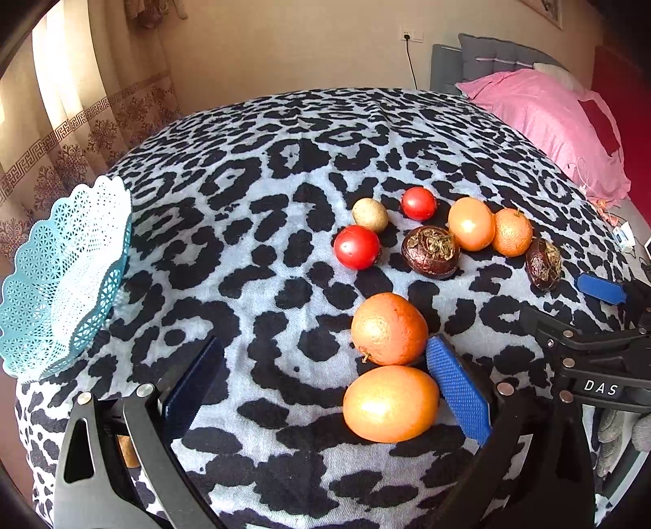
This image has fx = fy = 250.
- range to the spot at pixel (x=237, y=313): 151 millimetres
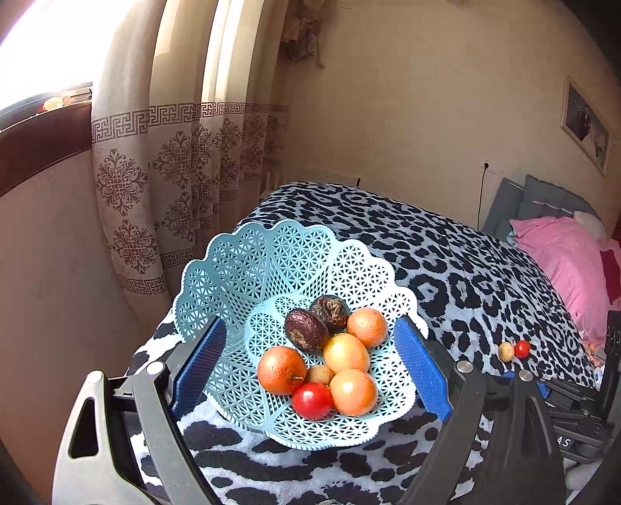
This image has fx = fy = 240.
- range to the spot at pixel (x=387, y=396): 162 millimetres
